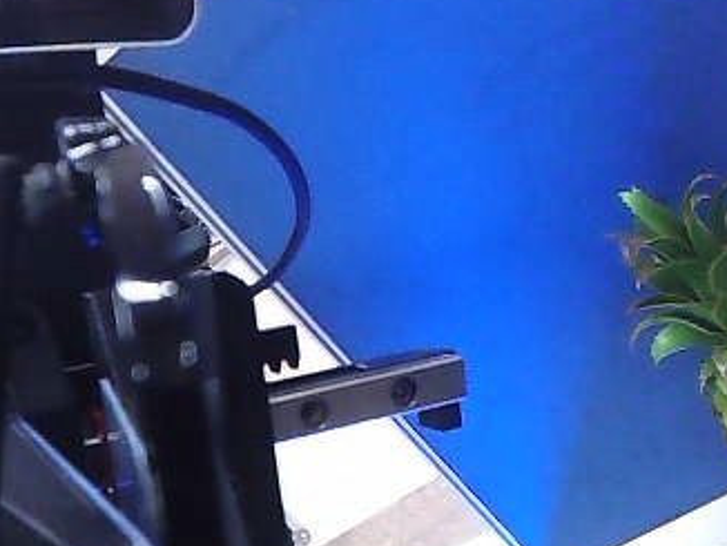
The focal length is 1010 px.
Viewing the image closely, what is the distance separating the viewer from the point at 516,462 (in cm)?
64.9

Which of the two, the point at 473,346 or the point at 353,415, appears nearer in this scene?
the point at 353,415

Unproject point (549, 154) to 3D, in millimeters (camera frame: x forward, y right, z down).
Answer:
(556, 99, -62)

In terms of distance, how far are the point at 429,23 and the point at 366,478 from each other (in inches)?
93.84

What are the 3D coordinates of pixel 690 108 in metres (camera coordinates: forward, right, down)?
(0.539, 0.165, -0.083)

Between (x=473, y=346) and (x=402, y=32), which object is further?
(x=473, y=346)

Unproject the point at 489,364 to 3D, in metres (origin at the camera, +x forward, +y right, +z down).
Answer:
(0.618, 0.076, 0.056)

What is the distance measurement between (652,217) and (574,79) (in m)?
0.087

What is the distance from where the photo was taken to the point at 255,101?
0.557 meters

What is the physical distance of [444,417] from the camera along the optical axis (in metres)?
0.218

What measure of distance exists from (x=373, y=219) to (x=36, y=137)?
1.355 ft

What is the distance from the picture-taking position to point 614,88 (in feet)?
1.764

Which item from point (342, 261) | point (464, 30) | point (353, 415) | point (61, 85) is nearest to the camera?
point (61, 85)

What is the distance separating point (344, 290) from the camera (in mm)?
604

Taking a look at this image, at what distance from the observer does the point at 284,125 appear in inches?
22.10

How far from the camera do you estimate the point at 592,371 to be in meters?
0.613

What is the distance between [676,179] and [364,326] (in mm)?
192

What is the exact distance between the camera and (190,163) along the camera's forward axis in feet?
1.891

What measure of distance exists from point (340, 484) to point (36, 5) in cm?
280.0

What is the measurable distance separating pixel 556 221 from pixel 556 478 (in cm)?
17.9

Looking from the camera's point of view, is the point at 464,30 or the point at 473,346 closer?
the point at 464,30

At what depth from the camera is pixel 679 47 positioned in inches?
20.73

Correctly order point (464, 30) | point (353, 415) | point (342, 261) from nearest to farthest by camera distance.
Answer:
point (353, 415) < point (464, 30) < point (342, 261)
